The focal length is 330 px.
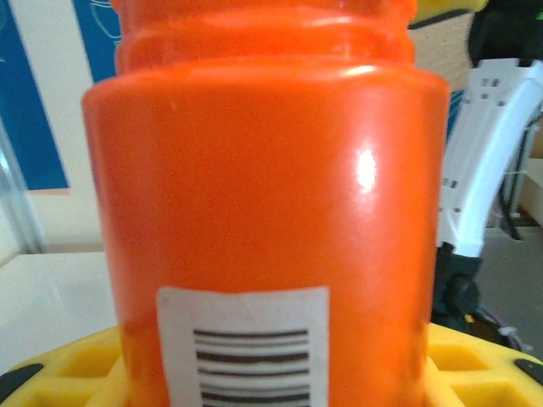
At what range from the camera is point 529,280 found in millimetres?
526

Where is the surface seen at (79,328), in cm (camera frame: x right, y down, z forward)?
(-29.0, 18.9, 49.7)

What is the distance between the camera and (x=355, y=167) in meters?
0.046

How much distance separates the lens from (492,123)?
1.046 ft

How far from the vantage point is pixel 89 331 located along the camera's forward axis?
49.2 centimetres

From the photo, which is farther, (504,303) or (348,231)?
(504,303)

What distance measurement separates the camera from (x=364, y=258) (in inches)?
1.95

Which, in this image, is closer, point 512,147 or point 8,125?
point 512,147

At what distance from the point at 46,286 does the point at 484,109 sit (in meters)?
0.728

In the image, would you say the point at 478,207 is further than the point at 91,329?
No

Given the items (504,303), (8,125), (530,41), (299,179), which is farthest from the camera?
(8,125)

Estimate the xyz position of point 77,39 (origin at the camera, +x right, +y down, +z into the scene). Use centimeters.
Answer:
(-36.0, -30.3, 61.1)

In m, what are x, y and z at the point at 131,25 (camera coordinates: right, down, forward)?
(-0.023, -0.028, 0.053)

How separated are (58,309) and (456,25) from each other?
81.5cm

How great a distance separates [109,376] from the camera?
6.0 centimetres

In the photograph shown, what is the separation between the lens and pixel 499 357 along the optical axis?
0.208 feet

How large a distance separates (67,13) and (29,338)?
552 millimetres

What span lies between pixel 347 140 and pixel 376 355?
0.034 metres

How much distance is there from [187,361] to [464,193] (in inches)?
13.78

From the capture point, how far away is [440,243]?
0.345 m

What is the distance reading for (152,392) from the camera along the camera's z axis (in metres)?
0.056

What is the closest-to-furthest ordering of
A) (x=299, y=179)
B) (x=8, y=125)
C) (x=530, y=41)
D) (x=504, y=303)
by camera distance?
(x=299, y=179) < (x=530, y=41) < (x=504, y=303) < (x=8, y=125)

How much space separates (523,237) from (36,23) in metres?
0.996
